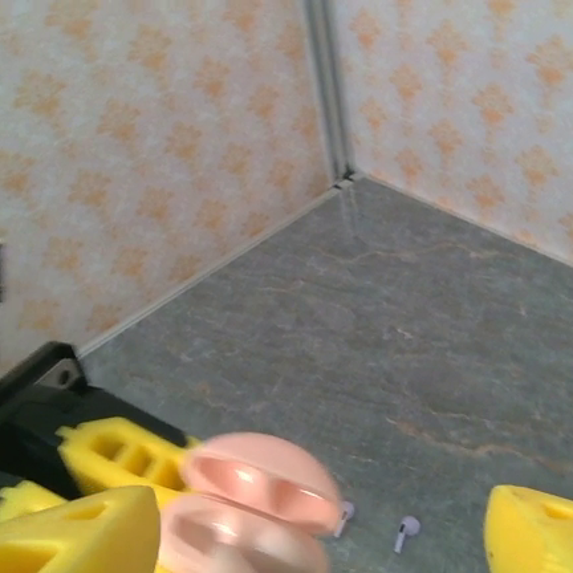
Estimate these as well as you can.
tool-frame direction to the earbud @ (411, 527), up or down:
down
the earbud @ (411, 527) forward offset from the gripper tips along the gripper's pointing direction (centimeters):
25.2
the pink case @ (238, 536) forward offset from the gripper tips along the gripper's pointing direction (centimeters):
2.8
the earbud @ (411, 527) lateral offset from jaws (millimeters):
78 right
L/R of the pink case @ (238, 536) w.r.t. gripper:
left
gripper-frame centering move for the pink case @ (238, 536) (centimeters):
2.2 left; 4.0 down
